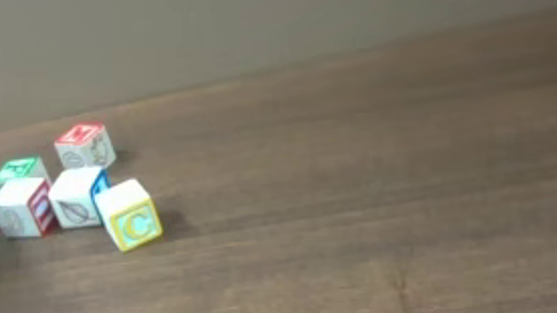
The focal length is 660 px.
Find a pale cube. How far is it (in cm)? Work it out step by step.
Pixel: (85, 148)
Opposite edges: (55, 145), (112, 145)
Size in pixels = 112 - 55 = 57 px
True size ≈ 4.2 cm
Distance = focal length · true size / size in pixels = 660 · 4.2 / 57 = 48.6 cm
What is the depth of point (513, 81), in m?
0.482
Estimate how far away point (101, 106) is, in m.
0.615
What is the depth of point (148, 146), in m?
0.528
